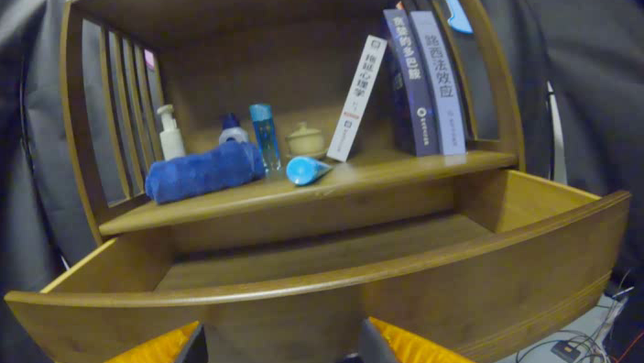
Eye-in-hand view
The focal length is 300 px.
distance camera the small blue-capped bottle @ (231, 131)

22.7 inches

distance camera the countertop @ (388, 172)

13.2 inches

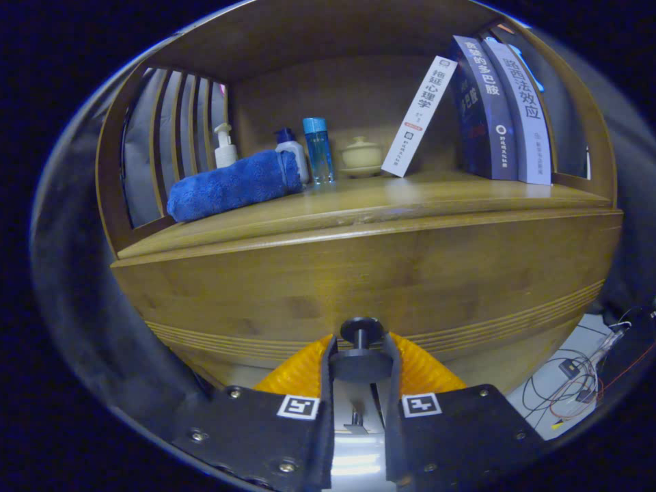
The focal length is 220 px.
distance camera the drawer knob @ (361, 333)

4.9 inches

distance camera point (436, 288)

4.5 inches

